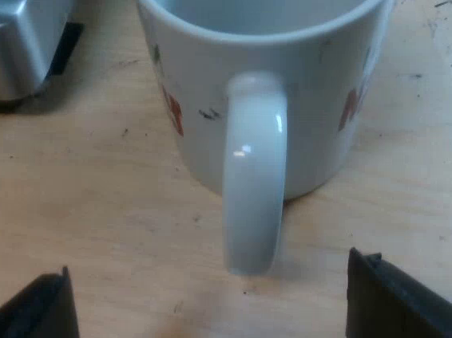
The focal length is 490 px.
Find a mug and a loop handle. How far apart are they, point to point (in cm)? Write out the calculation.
Mug: at (260, 88), depth ≈ 13.4 cm
Loop handle: at (254, 175), depth ≈ 12.8 cm
Gap across the image ≈ 2.5 cm
Depth gap = 13.4 - 12.8 = 0.6 cm
Distance = sqrt(gap across the image^2 + depth gap^2) = sqrt(2.5^2 + 0.6^2) = 2.6 cm
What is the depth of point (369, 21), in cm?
13.3
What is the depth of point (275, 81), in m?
0.135
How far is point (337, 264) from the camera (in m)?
0.194
